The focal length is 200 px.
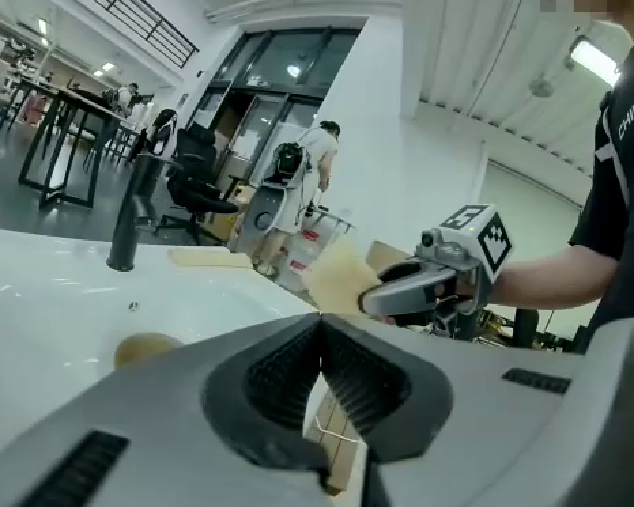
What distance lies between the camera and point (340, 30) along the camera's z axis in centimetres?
264.8

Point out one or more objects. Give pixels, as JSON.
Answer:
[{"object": "low brown bowl", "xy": [144, 348]}]

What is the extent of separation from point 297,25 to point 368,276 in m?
5.573

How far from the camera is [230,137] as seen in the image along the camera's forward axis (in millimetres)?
3664

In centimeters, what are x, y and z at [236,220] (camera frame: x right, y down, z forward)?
(-88.2, -33.7, 212.9)

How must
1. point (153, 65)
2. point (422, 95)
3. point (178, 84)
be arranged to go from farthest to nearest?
point (178, 84)
point (153, 65)
point (422, 95)

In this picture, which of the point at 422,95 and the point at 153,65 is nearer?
the point at 422,95

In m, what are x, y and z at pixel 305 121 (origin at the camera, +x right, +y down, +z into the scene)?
(-0.209, -2.251, 3.050)

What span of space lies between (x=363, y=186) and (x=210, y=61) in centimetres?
497.0

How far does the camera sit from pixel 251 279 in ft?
1.618

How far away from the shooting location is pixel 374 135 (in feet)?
7.717

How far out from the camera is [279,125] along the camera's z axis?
3.179 metres

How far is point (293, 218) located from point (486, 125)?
2661mm

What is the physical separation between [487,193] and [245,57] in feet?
18.604

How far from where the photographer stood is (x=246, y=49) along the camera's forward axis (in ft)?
11.004

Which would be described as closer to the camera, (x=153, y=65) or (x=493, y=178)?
(x=493, y=178)

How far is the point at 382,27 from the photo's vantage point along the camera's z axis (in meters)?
2.106

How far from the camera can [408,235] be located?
91.68 inches
